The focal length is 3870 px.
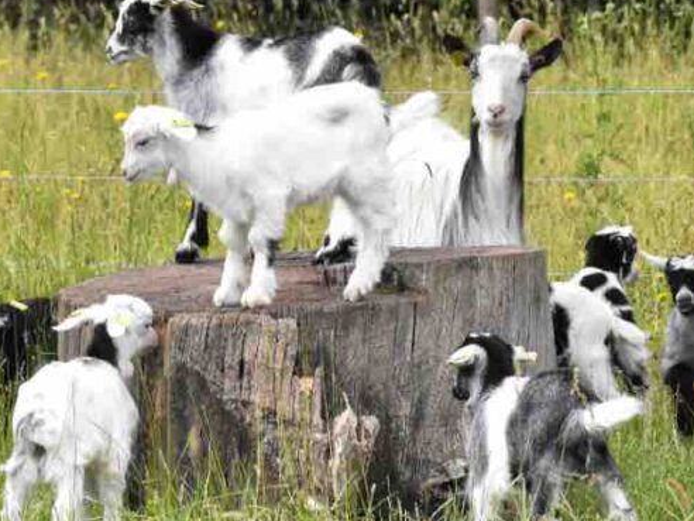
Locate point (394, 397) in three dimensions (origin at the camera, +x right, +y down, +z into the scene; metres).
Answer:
(0.14, 0.40, 11.29)

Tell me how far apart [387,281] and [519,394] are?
1252 millimetres

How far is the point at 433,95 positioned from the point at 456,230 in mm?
1884

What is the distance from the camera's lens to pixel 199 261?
1297 centimetres

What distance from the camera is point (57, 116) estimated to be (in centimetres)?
2049

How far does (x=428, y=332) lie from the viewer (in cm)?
1140

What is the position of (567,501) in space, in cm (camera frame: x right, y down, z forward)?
(63, 68, 1098)

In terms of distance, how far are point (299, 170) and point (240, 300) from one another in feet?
1.71

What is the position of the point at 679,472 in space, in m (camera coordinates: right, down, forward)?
(1.07, 0.68, 12.48)

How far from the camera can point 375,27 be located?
31.9 metres

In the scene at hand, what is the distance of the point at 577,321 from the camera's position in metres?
12.8

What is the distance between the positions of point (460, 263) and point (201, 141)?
139 cm

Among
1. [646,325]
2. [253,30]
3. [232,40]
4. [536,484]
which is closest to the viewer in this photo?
[536,484]

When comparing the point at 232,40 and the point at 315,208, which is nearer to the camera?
the point at 232,40

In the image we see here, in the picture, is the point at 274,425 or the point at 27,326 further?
the point at 27,326

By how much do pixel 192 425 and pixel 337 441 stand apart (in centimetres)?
47

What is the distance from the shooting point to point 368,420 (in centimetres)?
1083

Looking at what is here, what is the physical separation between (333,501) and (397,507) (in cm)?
58

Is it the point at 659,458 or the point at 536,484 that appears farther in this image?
the point at 659,458

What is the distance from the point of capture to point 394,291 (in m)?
11.4

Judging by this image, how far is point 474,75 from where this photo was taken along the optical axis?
13.1 meters

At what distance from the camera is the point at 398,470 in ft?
37.4

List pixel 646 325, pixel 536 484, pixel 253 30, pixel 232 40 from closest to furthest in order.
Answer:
1. pixel 536 484
2. pixel 232 40
3. pixel 646 325
4. pixel 253 30
